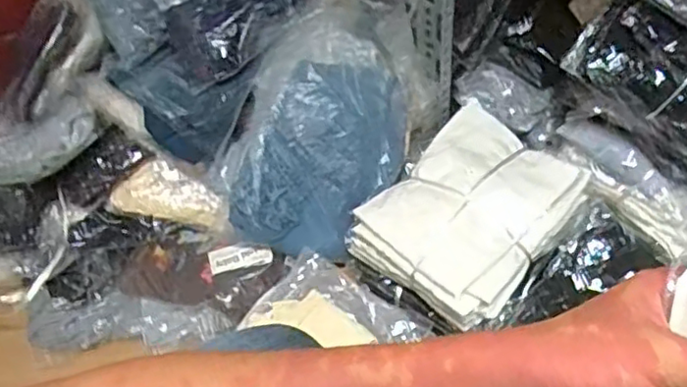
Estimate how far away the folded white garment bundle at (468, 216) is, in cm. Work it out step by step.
Edge pixels: (516, 135), (408, 290)
Actual span ≈ 26.1 cm
Span in the image = √((516 - 408)² + (290 - 135)²) = 189 px
Focal length ≈ 650 px
Distance = focal length · actual span / span in the image = 650 · 26.1 / 189 = 89.8 cm
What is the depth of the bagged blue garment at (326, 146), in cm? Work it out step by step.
Edge pixels: (370, 11), (277, 252)
Actual span ≈ 37.2 cm
Span in the image = √((370 - 277)² + (252 - 11)²) = 258 px
Distance = focal length · actual span / span in the image = 650 · 37.2 / 258 = 93.7 cm
